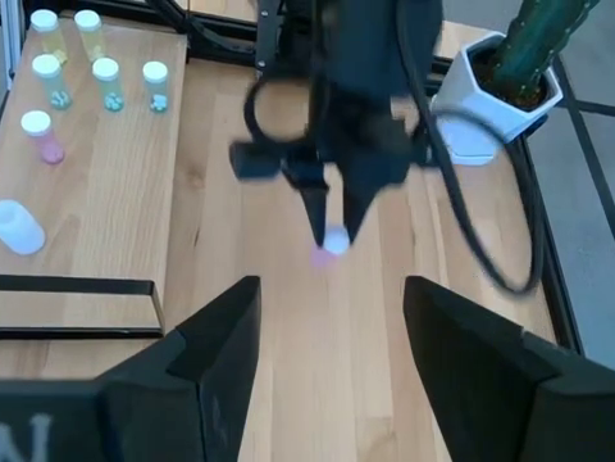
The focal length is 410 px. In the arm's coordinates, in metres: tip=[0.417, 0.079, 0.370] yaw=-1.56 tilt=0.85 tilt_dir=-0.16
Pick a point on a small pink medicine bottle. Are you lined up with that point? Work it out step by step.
Small pink medicine bottle: at (36, 122)
Where the gripper would land, going straight down: (231, 405)
Error right in the picture: about -0.216 m
Error up in the picture: about 0.245 m
Picture right, in the arm's axes = (cos(yaw), sin(yaw)) = (cos(-1.56), sin(-1.56)) = (0.011, -1.000)
Picture up, in the arm's axes = (-sin(yaw), cos(yaw)) = (1.000, 0.011)
Move = error right * picture right + error up * picture up = -0.216 * (0.011, -1.000) + 0.245 * (1.000, 0.011) = (0.243, 0.219) m
Target = tip + move = (0.417, 0.079) + (0.243, 0.219) = (0.660, 0.298) m
Distance to move = sqrt(0.243^2 + 0.219^2) = 0.327 m
Lined up (within 0.02 m)? 0.327 >= 0.02, so no
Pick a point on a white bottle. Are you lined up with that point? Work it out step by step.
White bottle: at (10, 220)
Where the gripper would land, going straight down: (231, 405)
Error right in the picture: about -0.212 m
Error up in the picture: about 0.139 m
Picture right, in the arm's axes = (cos(yaw), sin(yaw)) = (cos(-1.56), sin(-1.56)) = (0.011, -1.000)
Picture up, in the arm's axes = (-sin(yaw), cos(yaw)) = (1.000, 0.011)
Move = error right * picture right + error up * picture up = -0.212 * (0.011, -1.000) + 0.139 * (1.000, 0.011) = (0.137, 0.214) m
Target = tip + move = (0.417, 0.079) + (0.137, 0.214) = (0.554, 0.293) m
Distance to move = sqrt(0.137^2 + 0.214^2) = 0.254 m
Lined up (within 0.02 m)? 0.254 >= 0.02, so no
